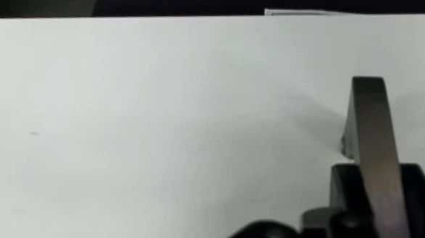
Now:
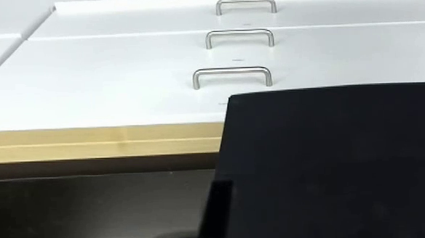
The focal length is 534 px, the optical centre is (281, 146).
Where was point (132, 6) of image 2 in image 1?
out of view
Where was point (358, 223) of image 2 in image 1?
out of view
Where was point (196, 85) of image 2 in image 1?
out of view
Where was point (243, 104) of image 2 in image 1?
out of view
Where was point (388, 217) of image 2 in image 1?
out of view
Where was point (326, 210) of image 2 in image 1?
out of view
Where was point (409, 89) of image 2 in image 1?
out of view
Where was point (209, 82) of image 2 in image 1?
out of view
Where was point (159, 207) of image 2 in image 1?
out of view
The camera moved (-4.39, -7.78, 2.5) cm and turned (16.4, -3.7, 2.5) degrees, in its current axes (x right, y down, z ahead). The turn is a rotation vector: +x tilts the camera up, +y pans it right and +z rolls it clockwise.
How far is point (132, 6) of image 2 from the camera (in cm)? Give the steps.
In image 1: out of view, so can't triangulate
Depth: about 103.1 cm
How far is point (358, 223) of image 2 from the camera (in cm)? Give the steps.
In image 1: out of view, so can't triangulate
Depth: about 39.5 cm
